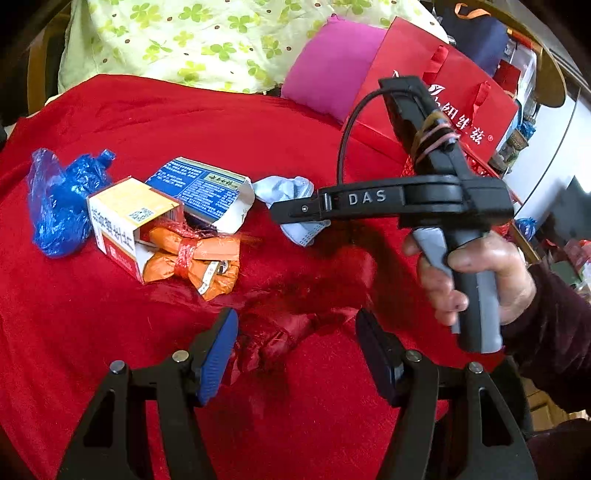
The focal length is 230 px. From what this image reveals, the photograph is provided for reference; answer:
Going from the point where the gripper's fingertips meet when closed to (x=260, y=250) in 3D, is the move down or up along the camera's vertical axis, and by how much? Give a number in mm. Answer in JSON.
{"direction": "up", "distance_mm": 37}

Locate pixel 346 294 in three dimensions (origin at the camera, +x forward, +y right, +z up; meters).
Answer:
(0.169, 0.039, -0.031)

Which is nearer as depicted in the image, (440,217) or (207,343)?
(207,343)

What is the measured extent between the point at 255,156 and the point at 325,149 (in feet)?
0.434

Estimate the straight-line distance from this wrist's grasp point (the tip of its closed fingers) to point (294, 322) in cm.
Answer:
1.9

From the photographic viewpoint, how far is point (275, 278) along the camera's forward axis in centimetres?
17.3

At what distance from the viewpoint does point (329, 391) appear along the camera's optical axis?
0.129 metres

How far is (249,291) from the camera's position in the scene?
161mm

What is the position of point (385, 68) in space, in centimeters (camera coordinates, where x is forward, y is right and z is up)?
(31.8, 18.3, 37.5)

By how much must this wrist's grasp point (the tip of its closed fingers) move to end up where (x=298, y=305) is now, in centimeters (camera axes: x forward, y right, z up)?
(2.8, 0.2, -0.2)

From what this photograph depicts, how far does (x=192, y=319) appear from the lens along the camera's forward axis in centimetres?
13.5

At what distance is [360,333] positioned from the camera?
0.106 meters

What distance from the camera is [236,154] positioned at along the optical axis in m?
0.272

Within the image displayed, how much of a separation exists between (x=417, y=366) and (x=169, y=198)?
17.3cm

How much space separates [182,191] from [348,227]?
164 mm

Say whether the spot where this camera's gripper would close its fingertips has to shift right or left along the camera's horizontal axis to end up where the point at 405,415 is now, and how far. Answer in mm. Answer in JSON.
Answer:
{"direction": "right", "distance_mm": 32}

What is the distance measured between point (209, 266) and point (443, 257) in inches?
6.12

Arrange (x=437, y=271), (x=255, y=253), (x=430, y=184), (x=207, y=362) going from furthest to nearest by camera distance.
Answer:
(x=255, y=253) → (x=437, y=271) → (x=430, y=184) → (x=207, y=362)

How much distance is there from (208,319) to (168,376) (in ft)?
0.258

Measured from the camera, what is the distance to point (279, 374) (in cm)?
12.9

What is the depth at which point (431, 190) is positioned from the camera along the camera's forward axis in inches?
3.80

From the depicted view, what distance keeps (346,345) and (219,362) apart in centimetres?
10.0

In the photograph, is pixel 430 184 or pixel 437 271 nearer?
pixel 430 184

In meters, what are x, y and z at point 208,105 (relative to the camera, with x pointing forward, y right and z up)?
(0.383, -0.184, 0.316)

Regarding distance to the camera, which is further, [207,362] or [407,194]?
[407,194]

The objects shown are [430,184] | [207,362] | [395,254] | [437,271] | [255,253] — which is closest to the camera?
[207,362]

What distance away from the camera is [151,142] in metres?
0.254
